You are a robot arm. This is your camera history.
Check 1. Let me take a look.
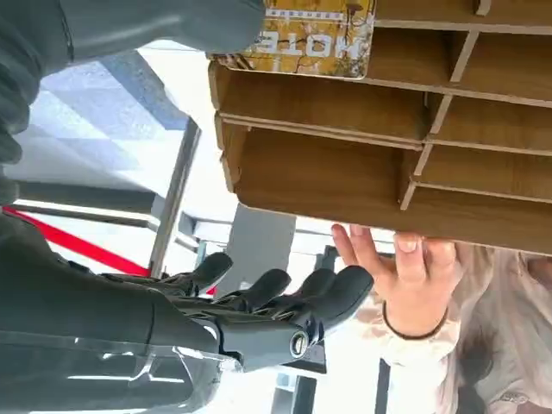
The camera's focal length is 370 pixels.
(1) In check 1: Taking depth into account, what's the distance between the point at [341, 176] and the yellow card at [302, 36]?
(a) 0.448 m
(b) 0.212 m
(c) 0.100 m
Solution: c
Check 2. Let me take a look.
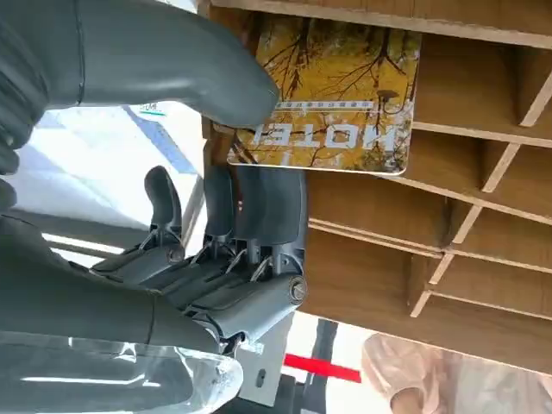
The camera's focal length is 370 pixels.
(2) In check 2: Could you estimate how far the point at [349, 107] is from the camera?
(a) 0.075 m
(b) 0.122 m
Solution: b
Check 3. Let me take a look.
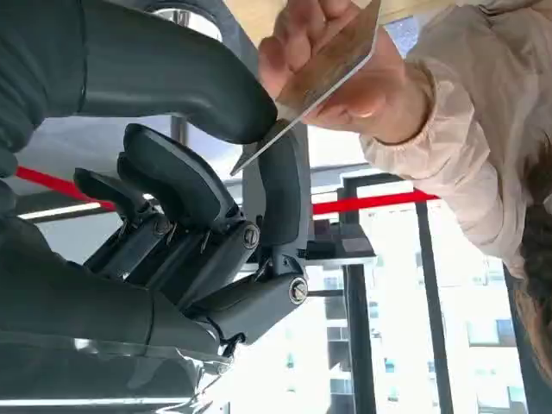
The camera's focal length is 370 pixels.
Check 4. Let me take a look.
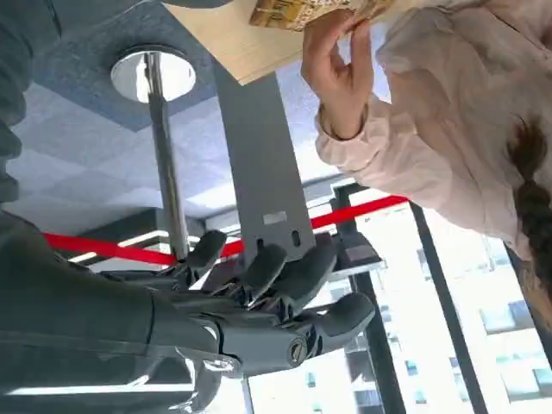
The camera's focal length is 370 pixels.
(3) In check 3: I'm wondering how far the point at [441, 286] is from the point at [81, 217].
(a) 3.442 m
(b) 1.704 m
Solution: a
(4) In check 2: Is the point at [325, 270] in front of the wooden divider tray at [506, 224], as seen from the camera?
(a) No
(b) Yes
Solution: a
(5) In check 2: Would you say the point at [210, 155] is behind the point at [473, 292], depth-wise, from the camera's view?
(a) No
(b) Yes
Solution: a
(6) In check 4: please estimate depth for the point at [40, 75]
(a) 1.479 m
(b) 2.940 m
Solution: a
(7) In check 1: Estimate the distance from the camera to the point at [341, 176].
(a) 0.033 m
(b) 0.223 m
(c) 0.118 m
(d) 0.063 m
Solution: b
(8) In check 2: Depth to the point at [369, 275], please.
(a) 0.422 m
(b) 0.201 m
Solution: b
